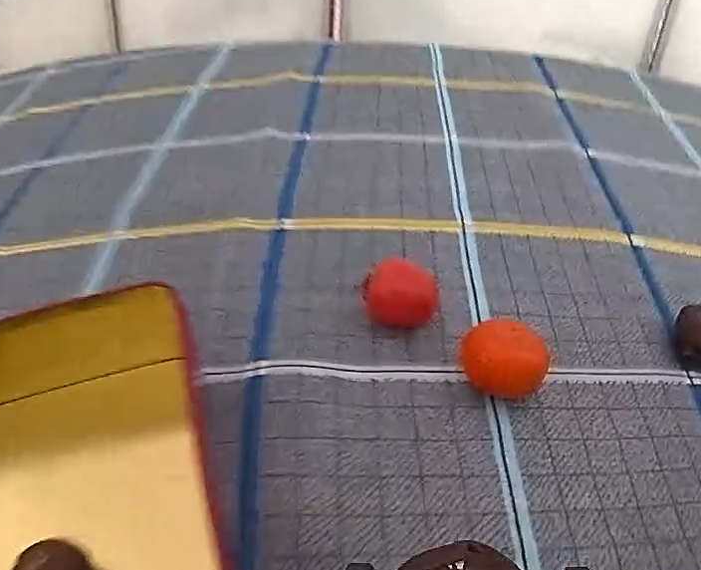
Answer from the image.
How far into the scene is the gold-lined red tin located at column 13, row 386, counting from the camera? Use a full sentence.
The z-distance from the camera to the gold-lined red tin located at column 13, row 386 is 253 millimetres.

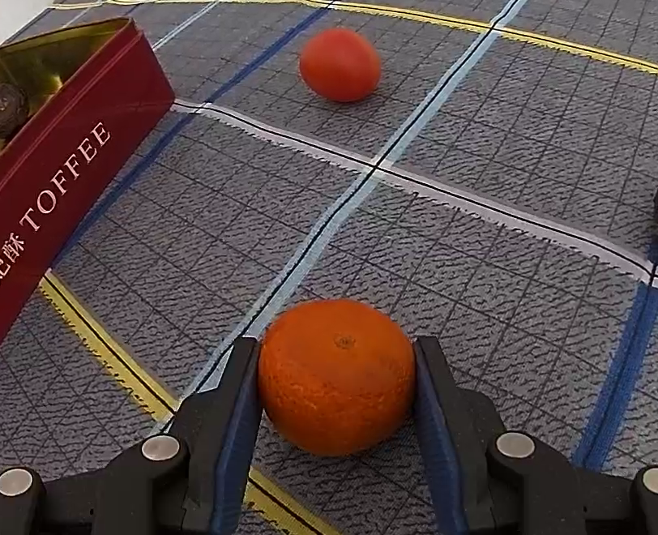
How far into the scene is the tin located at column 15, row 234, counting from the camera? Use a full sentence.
The z-distance from the camera to the tin located at column 15, row 234 is 174 millimetres.

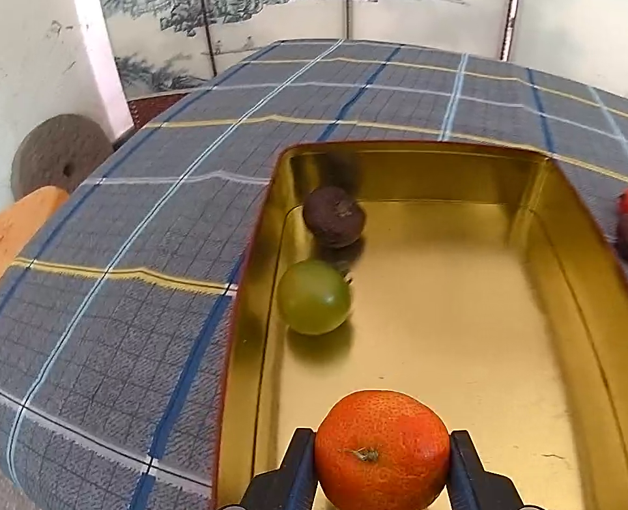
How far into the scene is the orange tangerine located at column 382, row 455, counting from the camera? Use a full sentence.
The z-distance from the camera to the orange tangerine located at column 382, row 455 is 103 millimetres.

